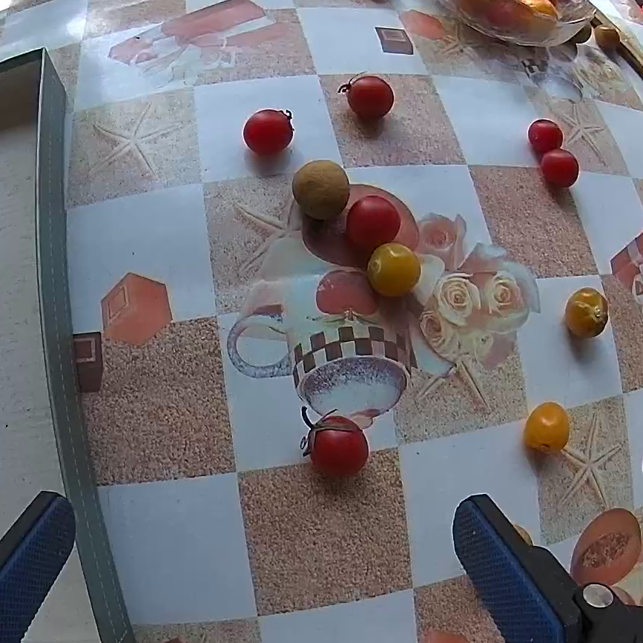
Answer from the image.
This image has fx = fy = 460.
Tell me the distance from the camera to the red tomato at column 267, row 133. Roughly is fine.
18 cm.
Give your best guess for how wide the yellow tomato at column 395, row 267 is. Roughly is fine.
2 cm.
